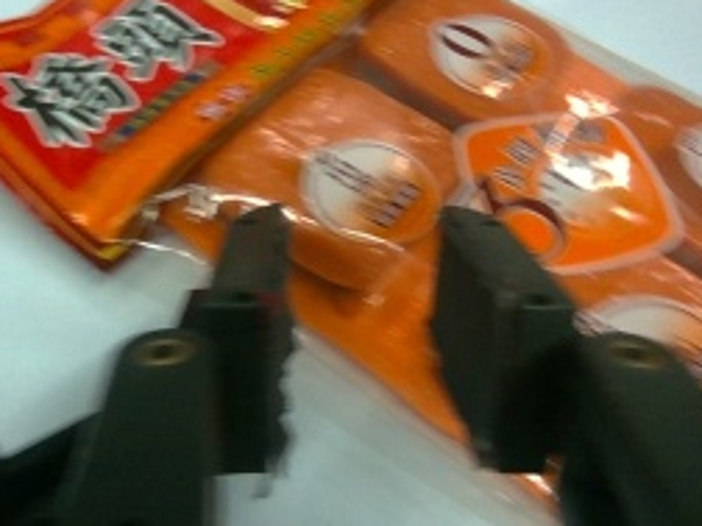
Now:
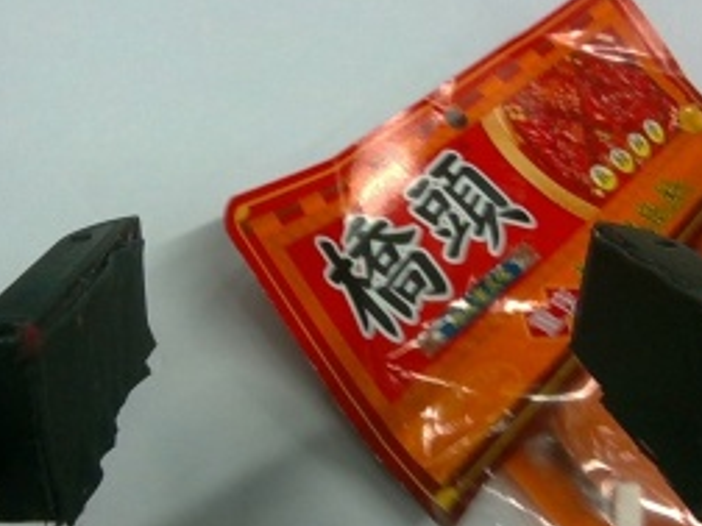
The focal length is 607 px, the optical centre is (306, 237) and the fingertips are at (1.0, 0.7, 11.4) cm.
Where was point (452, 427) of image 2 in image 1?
[122, 199]
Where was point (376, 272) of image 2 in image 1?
[65, 97]
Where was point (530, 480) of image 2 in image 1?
[185, 225]
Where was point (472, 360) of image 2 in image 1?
[146, 149]
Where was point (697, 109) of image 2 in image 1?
out of view
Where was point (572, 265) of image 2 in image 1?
[249, 67]
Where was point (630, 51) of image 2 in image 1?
out of view
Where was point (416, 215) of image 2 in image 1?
[107, 49]
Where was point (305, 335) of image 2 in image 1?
out of view
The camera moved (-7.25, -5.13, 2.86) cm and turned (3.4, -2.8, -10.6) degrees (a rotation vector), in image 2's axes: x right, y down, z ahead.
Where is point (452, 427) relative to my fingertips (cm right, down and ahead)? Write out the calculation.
Same point in image 1: (122, 199)
Lens distortion: small
Without the rotation = (122, 199) rotated by (-3.4, 2.8, 10.6) degrees = (161, 205)
Disparity in x = 161 - 452 = -291 px
Pixels from centre = 161 - 306 = -145 px
Depth = (focal length * move right - pixels from centre * move ahead) / disparity = (607 * (-7.25) - (-145) * 2.86) / (-291) = (-4400.75 - (-414.7)) / (-291) = -3986.05 / (-291) = 13.7 cm
Right of the camera = (x - centre x) * depth / focal length = (452 - 306) * 13.7 / 607 = 3.3 cm
Down from the camera = (y - centre y) * depth / focal length = (427 - 237) * 13.7 / 607 = 4.3 cm
Offset = (right, down, depth) - fingertips = (3.3, 4.3, 13.7) - (1.0, 0.7, 11.4) = (2.3, 3.6, 2.3) cm
Between the fingers? no
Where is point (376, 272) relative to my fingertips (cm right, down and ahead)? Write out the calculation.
Same point in image 1: (65, 97)
Lens distortion: small
Without the rotation = (65, 97) rotated by (-3.4, 2.8, 10.6) degrees = (127, 99)
Disparity in x = 127 - 376 = -249 px
Pixels from centre = 127 - 306 = -179 px
Depth = (focal length * move right - pixels from centre * move ahead) / disparity = (607 * (-7.25) - (-179) * 2.86) / (-249) = (-4400.75 - (-511.94)) / (-249) = -3888.81 / (-249) = 15.6 cm
Right of the camera = (x - centre x) * depth / focal length = (376 - 306) * 15.6 / 607 = 1.8 cm
Down from the camera = (y - centre y) * depth / focal length = (272 - 237) * 15.6 / 607 = 0.9 cm
Offset = (right, down, depth) - fingertips = (1.8, 0.9, 15.6) - (1.0, 0.7, 11.4) = (0.8, 0.2, 4.2) cm
Between the fingers? no
